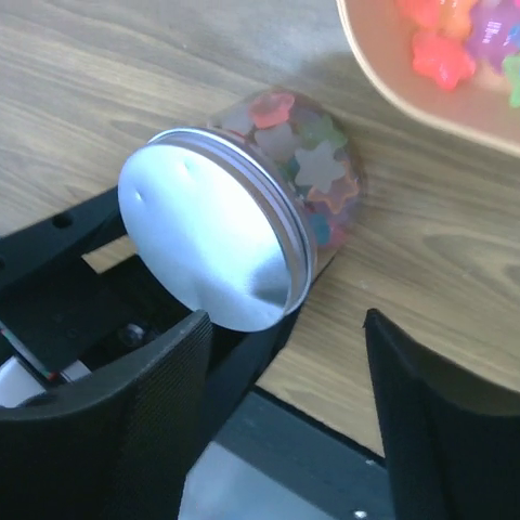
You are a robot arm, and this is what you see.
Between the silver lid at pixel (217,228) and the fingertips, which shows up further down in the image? the fingertips
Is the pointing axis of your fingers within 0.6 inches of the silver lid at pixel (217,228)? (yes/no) no
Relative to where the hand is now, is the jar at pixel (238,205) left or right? left
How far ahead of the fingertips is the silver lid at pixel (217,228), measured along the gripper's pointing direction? about 2.4 centimeters
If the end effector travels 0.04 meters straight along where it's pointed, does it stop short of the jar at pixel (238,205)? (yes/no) no
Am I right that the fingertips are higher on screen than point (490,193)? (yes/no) no
